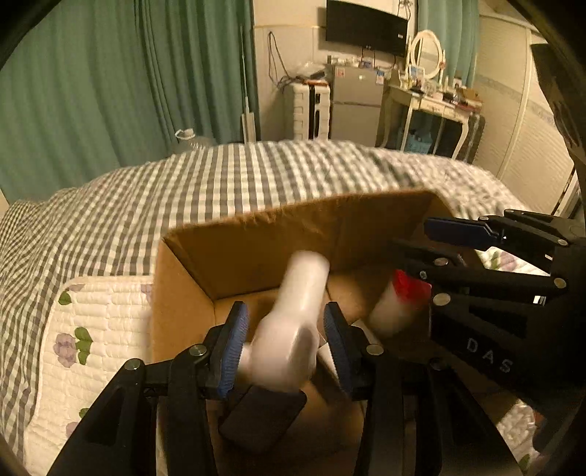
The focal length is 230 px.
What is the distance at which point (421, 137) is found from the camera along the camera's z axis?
61.52 inches

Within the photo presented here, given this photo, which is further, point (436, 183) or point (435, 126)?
point (435, 126)

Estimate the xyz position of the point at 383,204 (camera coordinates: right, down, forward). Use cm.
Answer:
(7.3, -3.4, 15.1)

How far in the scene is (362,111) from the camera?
1.367 metres

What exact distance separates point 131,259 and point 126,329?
83 mm

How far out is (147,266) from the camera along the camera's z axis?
0.710ft

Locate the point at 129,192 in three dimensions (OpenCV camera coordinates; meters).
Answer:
(-0.253, -0.096, 0.298)

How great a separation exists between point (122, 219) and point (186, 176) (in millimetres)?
118

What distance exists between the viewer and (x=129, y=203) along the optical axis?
280mm

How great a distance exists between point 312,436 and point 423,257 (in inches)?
6.44

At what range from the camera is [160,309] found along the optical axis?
107 millimetres

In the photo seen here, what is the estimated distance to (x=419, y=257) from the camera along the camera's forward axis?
113 millimetres

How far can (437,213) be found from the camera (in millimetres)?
154

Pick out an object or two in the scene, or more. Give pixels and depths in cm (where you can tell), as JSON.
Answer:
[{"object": "bed", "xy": [182, 190], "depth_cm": 28.7}, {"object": "white bottle", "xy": [293, 322]}, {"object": "cardboard box", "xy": [256, 252], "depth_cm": 15.9}]

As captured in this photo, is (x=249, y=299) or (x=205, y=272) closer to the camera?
(x=205, y=272)

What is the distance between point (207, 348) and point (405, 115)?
6.454 feet

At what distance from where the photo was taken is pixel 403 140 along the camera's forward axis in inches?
58.71

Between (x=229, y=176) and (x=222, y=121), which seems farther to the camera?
(x=222, y=121)
